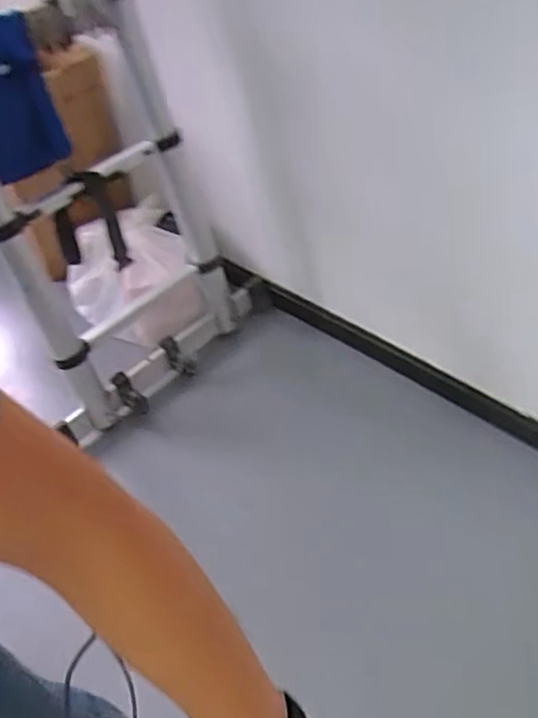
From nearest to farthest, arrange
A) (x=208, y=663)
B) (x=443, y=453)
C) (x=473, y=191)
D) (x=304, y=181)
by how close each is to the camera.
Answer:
(x=208, y=663)
(x=473, y=191)
(x=304, y=181)
(x=443, y=453)

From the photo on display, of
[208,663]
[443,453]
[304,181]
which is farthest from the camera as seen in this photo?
[443,453]

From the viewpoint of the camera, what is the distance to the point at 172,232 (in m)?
1.527

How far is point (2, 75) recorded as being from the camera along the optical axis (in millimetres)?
1016

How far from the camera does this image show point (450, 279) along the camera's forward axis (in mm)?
1280

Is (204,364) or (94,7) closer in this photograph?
(94,7)

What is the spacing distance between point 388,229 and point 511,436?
50.8 centimetres

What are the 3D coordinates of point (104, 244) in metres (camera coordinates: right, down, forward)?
(-0.357, -0.250, 1.396)

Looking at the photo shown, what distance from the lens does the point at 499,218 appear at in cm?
110.6

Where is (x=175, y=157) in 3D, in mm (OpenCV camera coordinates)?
(-192, -414, 1318)

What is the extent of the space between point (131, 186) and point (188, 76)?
0.332 m

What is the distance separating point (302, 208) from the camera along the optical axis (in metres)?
1.358

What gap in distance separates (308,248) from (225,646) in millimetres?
1189

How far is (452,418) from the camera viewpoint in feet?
4.764

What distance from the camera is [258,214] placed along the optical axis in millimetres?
1443

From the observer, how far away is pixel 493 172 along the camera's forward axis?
1037mm

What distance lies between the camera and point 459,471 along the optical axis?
4.712ft

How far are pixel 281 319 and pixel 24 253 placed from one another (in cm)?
63.2

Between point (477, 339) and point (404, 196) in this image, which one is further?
point (477, 339)

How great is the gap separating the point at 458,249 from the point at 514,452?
18.08 inches

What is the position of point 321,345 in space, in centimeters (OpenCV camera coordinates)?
(12.9, -3.4, 158.7)

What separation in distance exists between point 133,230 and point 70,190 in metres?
0.348

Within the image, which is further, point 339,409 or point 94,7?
point 339,409
